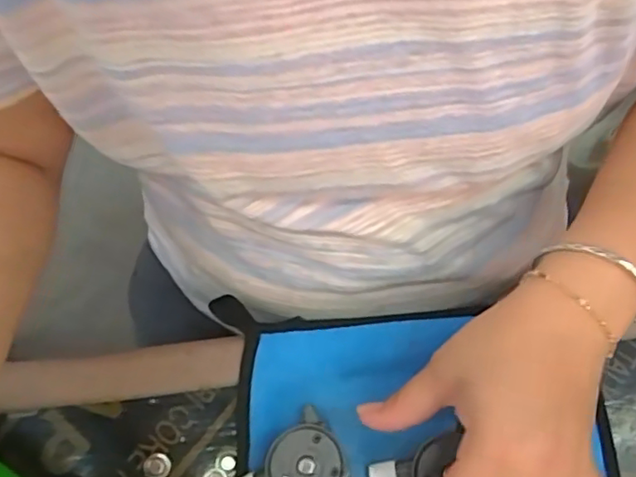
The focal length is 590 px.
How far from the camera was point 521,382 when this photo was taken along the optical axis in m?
0.253

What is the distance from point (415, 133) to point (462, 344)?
105mm

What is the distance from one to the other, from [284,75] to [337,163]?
5.5 cm

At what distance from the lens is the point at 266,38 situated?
251 mm

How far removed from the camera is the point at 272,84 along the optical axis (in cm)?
26.3

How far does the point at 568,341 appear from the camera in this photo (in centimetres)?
26.3

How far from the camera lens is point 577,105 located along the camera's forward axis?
0.285 metres

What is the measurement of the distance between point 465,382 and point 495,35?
0.153 meters

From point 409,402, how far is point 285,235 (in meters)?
0.130

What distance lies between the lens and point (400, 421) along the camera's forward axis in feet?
0.955

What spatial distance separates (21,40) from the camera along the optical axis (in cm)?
25.7

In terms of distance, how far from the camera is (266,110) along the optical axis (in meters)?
0.274

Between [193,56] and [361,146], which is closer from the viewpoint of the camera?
[193,56]

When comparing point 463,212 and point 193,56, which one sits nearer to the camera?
point 193,56

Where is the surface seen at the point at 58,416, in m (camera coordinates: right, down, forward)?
(-0.155, 0.107, 0.371)

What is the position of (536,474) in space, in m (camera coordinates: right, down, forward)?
(0.092, 0.100, 0.243)

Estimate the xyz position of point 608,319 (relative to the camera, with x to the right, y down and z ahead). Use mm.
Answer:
(138, 39, 270)

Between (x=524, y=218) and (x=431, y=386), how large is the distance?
16.1cm

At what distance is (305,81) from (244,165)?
56 millimetres

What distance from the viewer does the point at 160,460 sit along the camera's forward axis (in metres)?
0.358

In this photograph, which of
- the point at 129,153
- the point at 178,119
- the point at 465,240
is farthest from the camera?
the point at 465,240

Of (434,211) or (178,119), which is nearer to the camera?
(178,119)

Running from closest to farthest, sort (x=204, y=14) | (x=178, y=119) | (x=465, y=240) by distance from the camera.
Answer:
(x=204, y=14) < (x=178, y=119) < (x=465, y=240)
